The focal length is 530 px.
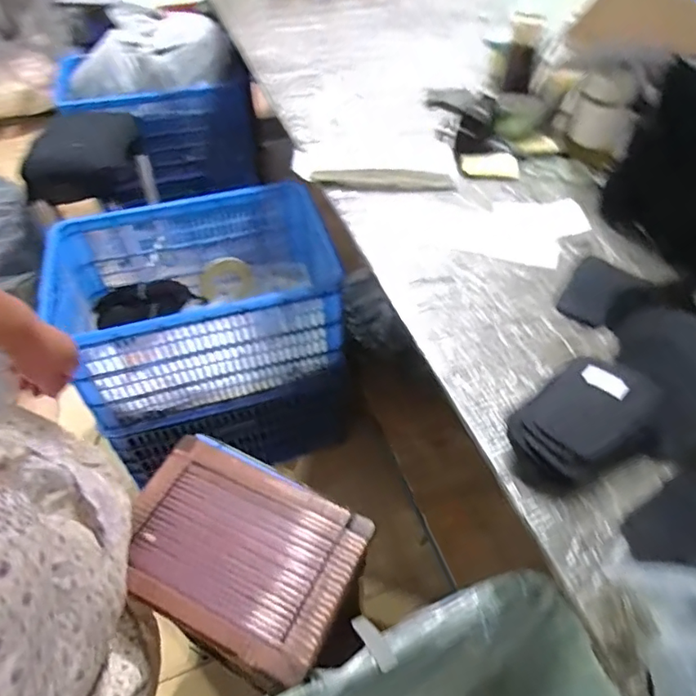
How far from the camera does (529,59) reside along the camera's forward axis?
1.044m

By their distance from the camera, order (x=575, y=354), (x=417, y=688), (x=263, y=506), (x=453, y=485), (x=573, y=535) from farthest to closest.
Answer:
(x=453, y=485) → (x=263, y=506) → (x=575, y=354) → (x=417, y=688) → (x=573, y=535)

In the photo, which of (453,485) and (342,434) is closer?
(453,485)

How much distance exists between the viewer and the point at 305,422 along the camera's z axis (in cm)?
132.0

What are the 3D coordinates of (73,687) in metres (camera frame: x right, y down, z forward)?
(-0.207, 0.256, 0.401)

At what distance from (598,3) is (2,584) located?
1184mm

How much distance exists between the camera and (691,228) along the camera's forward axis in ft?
2.441

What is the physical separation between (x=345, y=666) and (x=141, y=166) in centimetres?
151.2

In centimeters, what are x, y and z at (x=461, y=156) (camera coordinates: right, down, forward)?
(21.5, -36.2, 100.3)

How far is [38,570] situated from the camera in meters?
0.288

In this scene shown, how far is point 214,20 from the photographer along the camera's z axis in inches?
68.09

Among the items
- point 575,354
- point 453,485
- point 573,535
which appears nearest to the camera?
point 573,535

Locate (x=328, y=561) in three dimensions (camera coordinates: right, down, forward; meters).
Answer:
(-0.026, 0.286, 0.711)

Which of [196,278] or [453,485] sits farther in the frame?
[196,278]

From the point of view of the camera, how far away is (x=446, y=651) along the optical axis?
56.7cm

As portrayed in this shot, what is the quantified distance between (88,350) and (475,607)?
80.0 cm

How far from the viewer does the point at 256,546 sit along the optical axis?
725mm

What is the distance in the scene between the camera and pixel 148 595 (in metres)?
0.676

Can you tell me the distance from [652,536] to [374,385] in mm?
857

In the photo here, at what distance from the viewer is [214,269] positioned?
1.385 m

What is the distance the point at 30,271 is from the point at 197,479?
1316mm

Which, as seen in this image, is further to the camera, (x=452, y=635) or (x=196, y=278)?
(x=196, y=278)

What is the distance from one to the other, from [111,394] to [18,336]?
623mm
